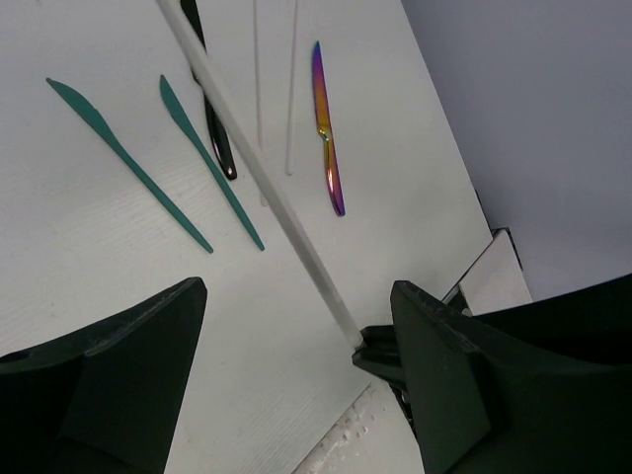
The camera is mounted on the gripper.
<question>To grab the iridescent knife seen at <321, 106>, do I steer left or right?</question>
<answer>Right.</answer>
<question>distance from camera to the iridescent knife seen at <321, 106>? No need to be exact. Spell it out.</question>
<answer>Forty-six centimetres.</answer>
